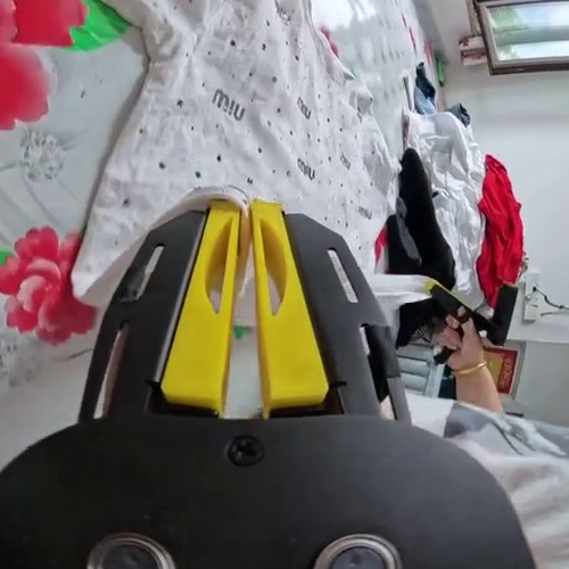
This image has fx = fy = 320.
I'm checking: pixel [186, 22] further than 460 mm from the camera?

nope

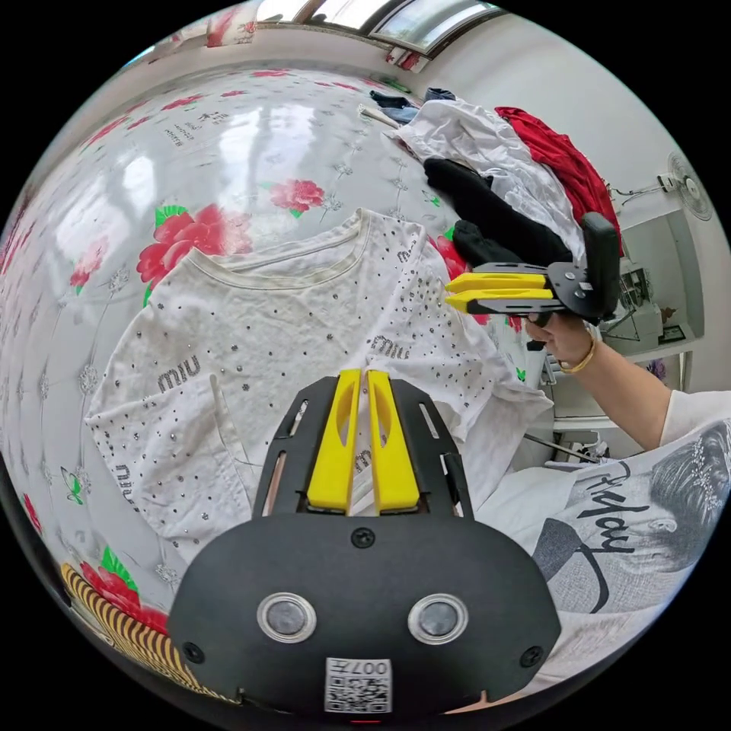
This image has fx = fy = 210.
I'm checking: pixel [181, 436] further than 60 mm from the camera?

yep

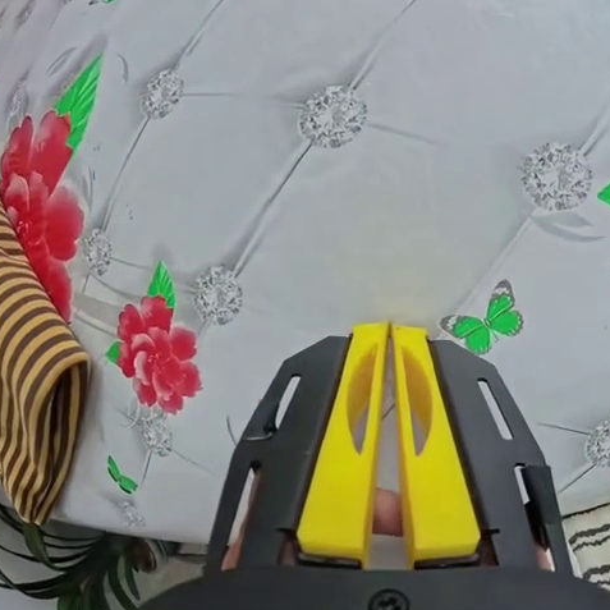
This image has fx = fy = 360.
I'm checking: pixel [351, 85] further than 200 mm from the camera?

nope

